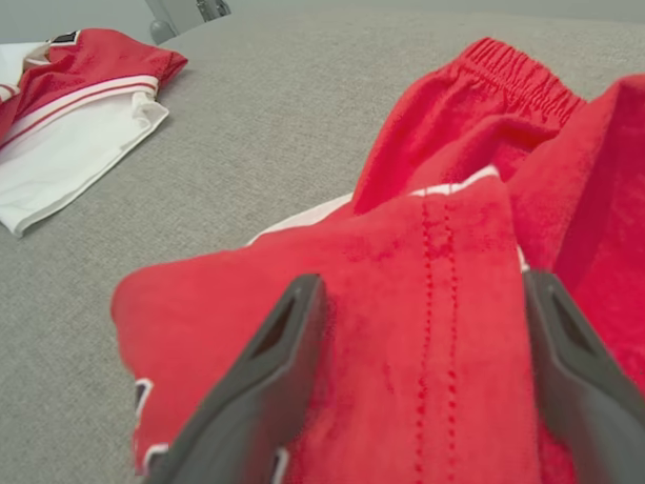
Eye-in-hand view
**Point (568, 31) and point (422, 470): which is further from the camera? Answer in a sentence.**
Point (568, 31) is more distant.

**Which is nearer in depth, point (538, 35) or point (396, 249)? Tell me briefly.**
Point (396, 249), I think.

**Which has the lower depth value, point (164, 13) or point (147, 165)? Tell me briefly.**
Should be point (147, 165).

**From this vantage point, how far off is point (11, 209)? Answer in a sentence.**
I'd estimate 33.2 cm.

